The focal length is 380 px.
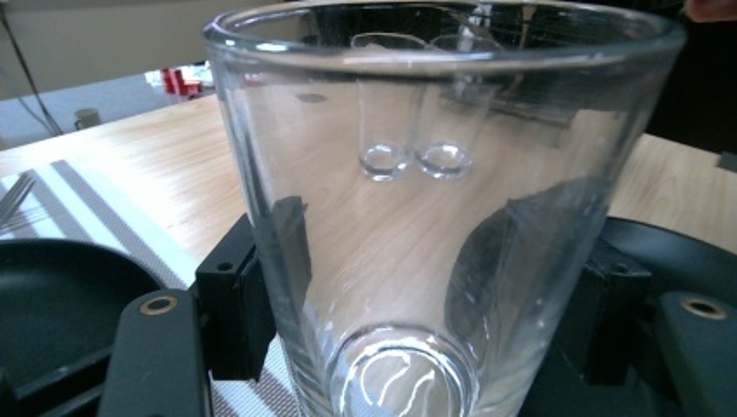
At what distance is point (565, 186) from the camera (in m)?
0.057

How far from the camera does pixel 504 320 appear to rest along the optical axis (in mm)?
73

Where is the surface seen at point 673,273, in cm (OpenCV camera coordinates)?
(19.1, 4.1, 23.4)

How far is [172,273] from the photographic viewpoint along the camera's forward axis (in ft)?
0.771

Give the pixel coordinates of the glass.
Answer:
[435, 174]

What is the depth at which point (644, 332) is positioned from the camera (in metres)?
0.070

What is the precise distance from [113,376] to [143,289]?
16.3 cm

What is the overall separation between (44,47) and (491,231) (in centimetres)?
161.1

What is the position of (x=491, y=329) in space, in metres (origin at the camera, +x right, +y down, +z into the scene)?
(0.024, 0.024, 0.073)

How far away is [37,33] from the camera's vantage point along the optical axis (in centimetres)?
115.5

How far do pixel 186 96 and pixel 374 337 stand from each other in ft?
7.785

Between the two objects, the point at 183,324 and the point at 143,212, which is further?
the point at 143,212

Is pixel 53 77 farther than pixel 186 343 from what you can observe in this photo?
Yes

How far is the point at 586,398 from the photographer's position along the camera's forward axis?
0.174 m

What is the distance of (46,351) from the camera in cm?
18.2

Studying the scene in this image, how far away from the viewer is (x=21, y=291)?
0.202 meters

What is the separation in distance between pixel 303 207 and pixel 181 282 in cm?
20.0

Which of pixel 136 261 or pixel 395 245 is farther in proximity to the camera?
pixel 136 261
